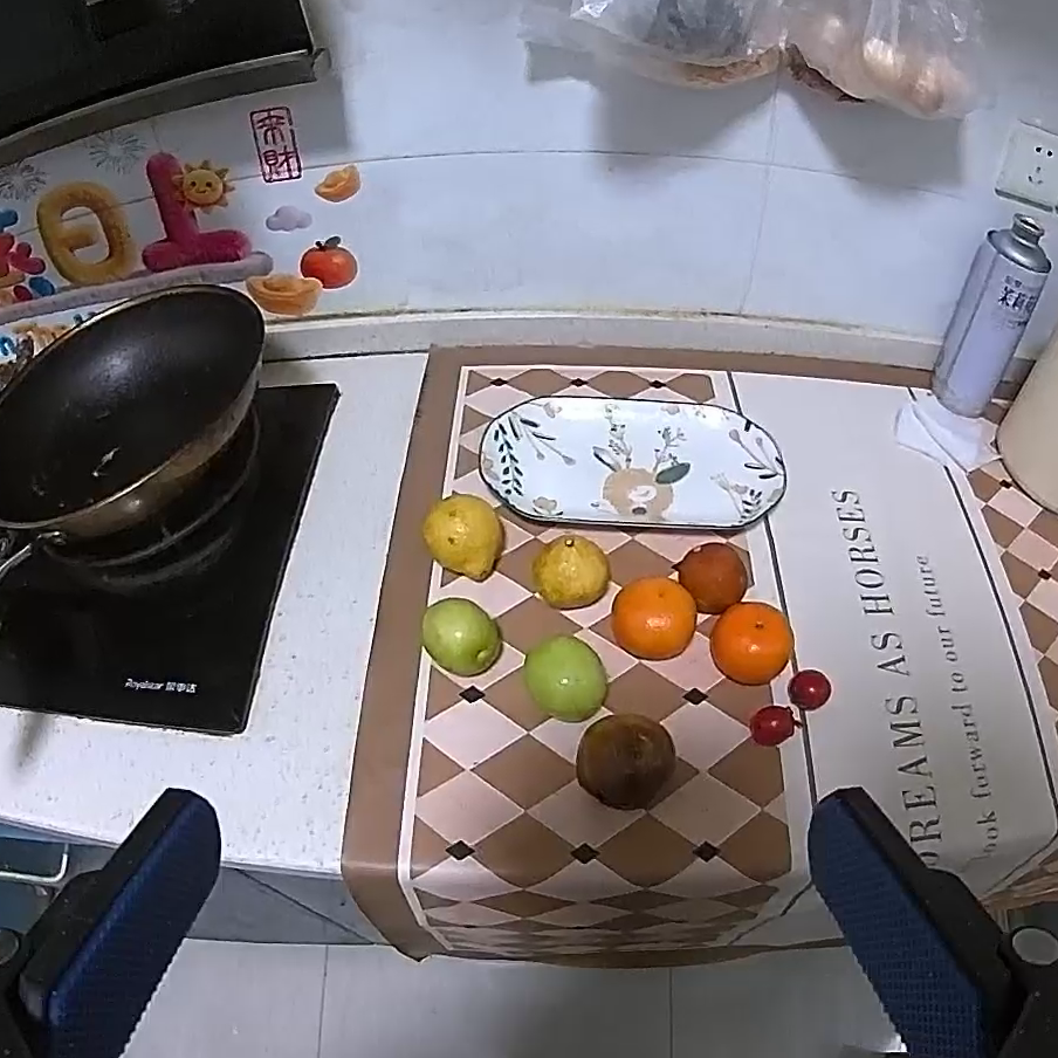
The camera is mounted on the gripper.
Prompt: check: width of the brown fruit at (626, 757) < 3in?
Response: Yes

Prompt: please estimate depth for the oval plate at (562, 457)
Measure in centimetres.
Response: 65.7cm

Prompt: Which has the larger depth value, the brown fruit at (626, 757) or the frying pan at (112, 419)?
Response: The frying pan

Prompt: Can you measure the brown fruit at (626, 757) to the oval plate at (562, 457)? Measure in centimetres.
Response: 31.4cm

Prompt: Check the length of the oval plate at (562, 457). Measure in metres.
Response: 0.279m

